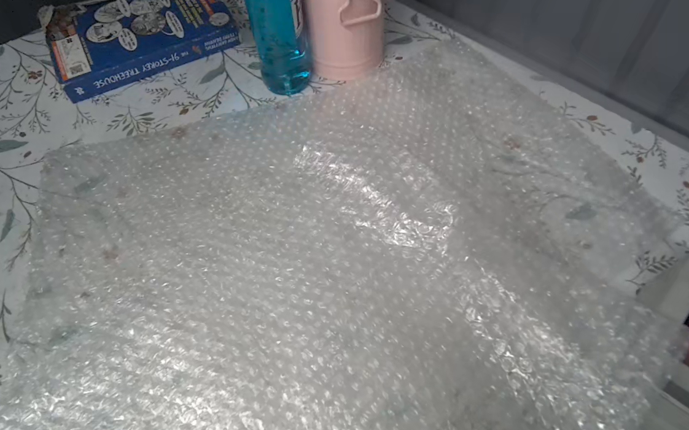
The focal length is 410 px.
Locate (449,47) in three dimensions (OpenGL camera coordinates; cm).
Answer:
(12.6, 18.5, -49.7)

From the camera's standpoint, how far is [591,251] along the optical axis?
33.1 centimetres

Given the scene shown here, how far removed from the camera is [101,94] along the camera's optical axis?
47.1 cm

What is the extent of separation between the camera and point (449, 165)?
0.390 m

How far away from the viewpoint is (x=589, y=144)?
0.399 m

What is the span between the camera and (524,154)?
394 mm

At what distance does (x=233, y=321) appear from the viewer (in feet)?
1.020

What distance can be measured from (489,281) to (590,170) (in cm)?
15.8

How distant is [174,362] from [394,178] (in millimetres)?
228

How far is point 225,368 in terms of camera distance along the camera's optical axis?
291mm

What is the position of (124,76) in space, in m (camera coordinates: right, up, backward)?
(-0.237, 0.139, -0.471)

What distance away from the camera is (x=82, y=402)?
0.930ft

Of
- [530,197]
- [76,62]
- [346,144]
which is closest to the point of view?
[530,197]

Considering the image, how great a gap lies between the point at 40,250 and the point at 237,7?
1.199 ft

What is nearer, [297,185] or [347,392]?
[347,392]

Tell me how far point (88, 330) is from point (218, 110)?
0.772 ft

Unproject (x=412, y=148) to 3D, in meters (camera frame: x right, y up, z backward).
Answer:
(0.067, 0.060, -0.406)

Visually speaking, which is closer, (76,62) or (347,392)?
(347,392)

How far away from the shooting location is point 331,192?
37.7cm

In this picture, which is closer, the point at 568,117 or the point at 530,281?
the point at 530,281

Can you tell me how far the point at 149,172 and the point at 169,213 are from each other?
0.054 meters

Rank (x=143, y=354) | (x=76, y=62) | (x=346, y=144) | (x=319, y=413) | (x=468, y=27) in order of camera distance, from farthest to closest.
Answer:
(x=468, y=27)
(x=76, y=62)
(x=346, y=144)
(x=143, y=354)
(x=319, y=413)

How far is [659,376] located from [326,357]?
207 mm
